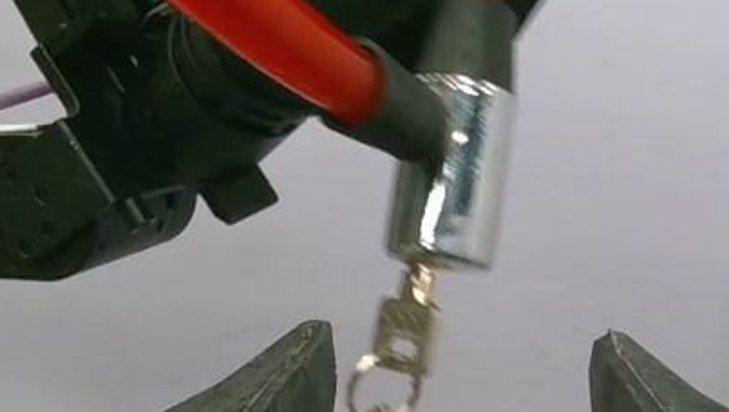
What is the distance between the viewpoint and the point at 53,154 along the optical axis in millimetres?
307

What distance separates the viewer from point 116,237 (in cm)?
32.3

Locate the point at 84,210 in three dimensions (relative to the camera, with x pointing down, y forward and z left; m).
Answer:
(0.002, 0.308, 0.103)

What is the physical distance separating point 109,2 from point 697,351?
76.4cm

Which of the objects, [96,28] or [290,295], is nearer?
[96,28]

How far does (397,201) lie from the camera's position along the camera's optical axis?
17.2 cm

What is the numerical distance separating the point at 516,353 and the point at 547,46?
317mm

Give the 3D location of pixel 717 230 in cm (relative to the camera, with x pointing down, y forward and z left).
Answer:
(2.5, 80.5, -38.2)

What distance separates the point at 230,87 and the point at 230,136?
30 millimetres

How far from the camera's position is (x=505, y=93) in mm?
178

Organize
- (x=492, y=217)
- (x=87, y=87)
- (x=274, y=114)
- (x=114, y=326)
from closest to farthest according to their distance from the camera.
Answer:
(x=492, y=217)
(x=274, y=114)
(x=87, y=87)
(x=114, y=326)

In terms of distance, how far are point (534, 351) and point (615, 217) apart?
0.166m

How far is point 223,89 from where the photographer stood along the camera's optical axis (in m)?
0.271

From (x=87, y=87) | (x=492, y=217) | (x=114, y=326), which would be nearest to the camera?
(x=492, y=217)

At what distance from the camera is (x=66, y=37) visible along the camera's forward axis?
1.006ft

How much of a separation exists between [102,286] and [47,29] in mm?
445

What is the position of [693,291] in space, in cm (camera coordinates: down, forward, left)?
(9.5, 82.3, -36.5)

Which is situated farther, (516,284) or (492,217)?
(516,284)

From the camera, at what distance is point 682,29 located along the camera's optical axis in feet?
2.406

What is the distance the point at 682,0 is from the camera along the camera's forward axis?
0.726 metres

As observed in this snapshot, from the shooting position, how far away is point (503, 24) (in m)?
0.183

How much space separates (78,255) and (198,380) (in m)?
0.468

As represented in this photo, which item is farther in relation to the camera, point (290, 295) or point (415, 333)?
point (290, 295)
